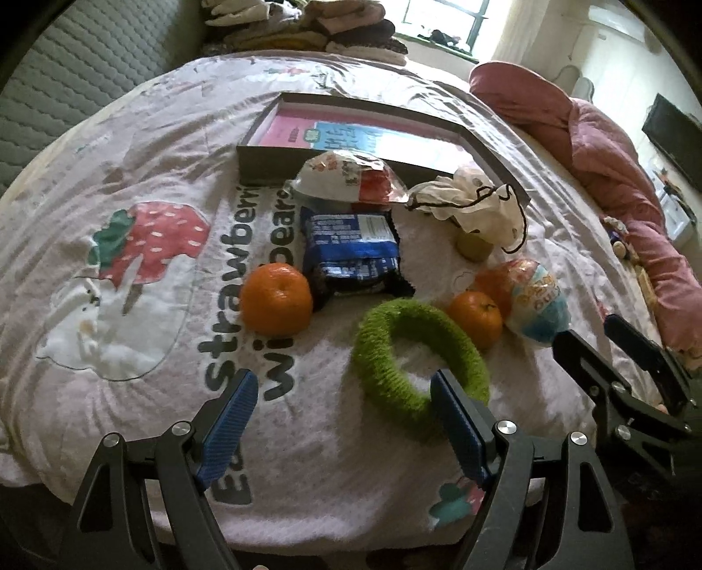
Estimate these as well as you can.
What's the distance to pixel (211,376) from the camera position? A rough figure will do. 13 cm
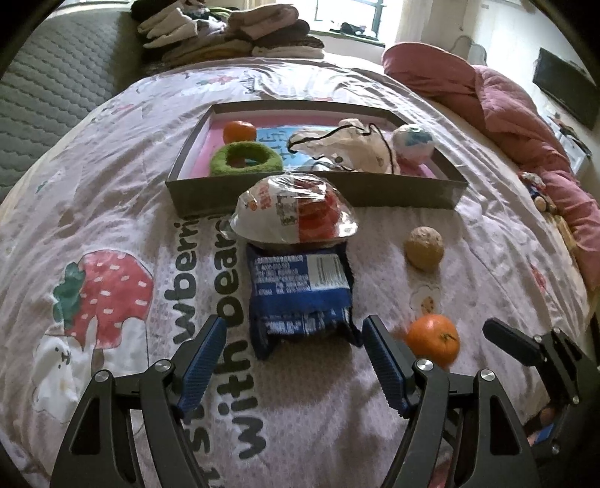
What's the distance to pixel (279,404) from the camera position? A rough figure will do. 11 cm
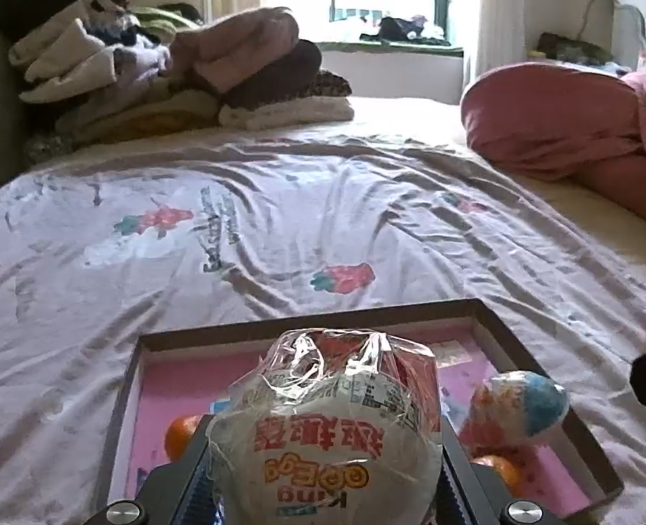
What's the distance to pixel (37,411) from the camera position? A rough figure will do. 29 cm
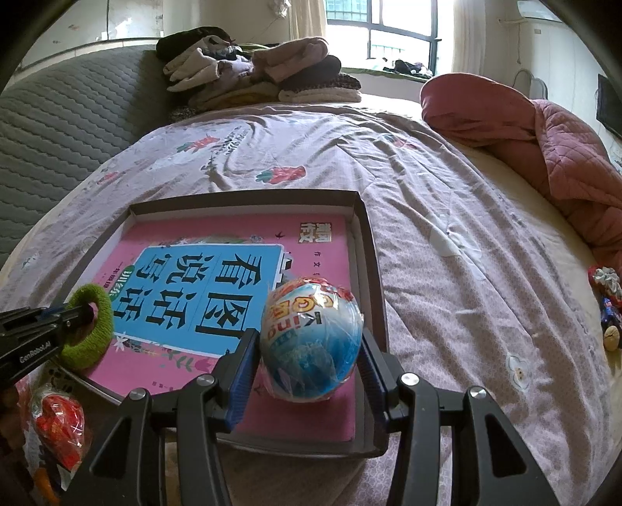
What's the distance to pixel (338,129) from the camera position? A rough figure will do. 46 cm
